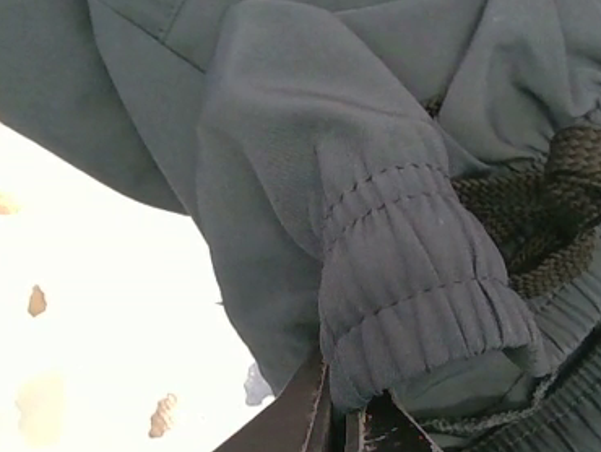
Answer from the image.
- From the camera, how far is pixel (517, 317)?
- 12.1cm
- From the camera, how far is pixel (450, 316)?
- 11.6cm
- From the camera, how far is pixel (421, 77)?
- 16.1cm
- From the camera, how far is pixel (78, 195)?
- 20.2cm
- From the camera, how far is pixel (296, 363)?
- 15.0cm
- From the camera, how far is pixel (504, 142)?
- 16.2cm
